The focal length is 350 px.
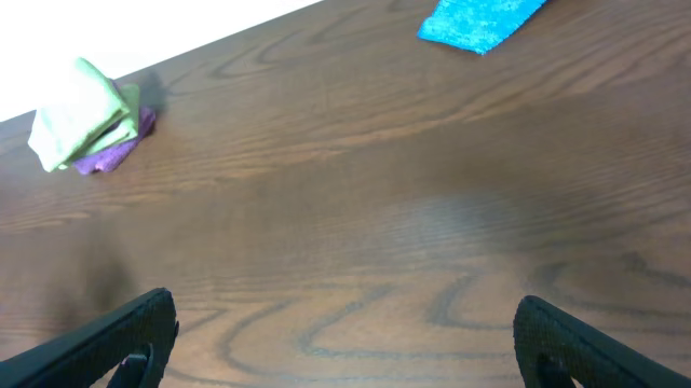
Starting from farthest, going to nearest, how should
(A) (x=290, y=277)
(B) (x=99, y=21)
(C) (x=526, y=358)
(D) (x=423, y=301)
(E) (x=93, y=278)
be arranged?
(B) (x=99, y=21)
(E) (x=93, y=278)
(A) (x=290, y=277)
(D) (x=423, y=301)
(C) (x=526, y=358)

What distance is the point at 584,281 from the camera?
0.300 meters

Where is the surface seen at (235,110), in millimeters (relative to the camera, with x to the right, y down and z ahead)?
(-171, -132, 563)

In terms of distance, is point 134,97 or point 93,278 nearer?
point 93,278

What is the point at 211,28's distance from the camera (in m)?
0.705

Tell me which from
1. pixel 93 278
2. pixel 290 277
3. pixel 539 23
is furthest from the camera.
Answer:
pixel 93 278

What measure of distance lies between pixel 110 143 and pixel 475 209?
22.60 inches

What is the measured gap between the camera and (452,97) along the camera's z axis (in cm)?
43.4

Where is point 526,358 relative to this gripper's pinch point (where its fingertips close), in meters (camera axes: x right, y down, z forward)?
(0.047, 0.008, -0.006)

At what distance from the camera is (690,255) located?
284mm

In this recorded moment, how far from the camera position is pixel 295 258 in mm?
405

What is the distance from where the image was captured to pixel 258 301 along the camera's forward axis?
39.5 centimetres

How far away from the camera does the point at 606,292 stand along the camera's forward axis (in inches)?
11.49

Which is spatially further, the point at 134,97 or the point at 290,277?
the point at 134,97

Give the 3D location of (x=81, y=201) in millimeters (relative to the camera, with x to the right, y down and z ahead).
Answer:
(-443, 15, 590)

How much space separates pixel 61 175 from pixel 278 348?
1.878 ft

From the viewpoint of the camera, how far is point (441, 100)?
0.438 m

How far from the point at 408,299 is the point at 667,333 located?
20.0 cm

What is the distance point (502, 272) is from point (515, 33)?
1.022 feet

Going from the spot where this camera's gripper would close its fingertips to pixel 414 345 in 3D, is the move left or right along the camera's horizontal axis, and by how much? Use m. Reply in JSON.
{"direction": "right", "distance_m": 0.066}

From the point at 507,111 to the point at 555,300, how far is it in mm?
211

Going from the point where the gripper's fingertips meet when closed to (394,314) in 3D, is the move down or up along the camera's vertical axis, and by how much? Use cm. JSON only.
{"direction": "down", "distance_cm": 8.4}

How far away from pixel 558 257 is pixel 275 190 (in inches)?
12.75

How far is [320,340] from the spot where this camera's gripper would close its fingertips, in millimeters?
283

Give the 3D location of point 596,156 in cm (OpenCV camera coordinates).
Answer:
(25.2, -3.5, 34.4)

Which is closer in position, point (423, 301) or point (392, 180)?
point (423, 301)

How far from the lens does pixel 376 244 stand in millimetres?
379
